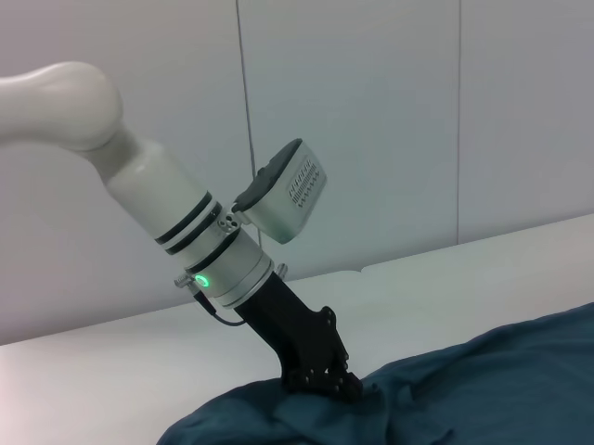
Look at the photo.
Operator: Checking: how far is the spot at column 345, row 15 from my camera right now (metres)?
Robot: 0.83
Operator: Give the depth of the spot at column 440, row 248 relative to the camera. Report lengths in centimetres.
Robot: 102
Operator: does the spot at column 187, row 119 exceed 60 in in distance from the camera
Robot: nope
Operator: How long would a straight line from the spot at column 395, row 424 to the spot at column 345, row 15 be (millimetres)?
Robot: 579
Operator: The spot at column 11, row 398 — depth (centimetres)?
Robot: 64
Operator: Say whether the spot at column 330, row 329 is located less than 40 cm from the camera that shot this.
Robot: nope
